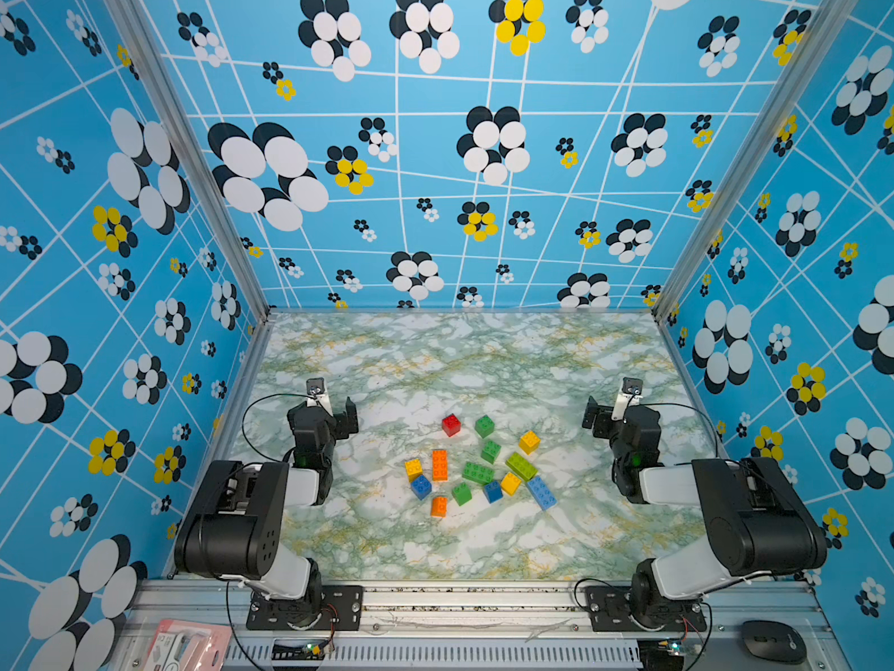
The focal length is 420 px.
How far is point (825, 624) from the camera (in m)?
0.740
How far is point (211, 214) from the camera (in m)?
0.983
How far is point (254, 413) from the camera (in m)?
1.016
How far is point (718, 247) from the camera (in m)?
1.022
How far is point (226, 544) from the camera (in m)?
0.446
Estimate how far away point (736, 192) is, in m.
0.939
